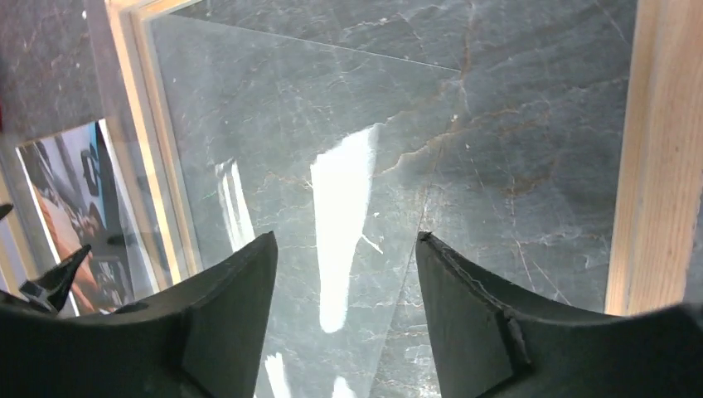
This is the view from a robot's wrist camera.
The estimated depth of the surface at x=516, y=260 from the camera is 16.9 centimeters.
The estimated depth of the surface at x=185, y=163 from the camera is 29.6 centimeters.
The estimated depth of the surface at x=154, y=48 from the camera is 27.7 centimeters.
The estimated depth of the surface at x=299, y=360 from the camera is 28.3 centimeters.
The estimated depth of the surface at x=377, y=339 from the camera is 23.1 centimeters.
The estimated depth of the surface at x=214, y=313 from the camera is 7.6 centimeters.
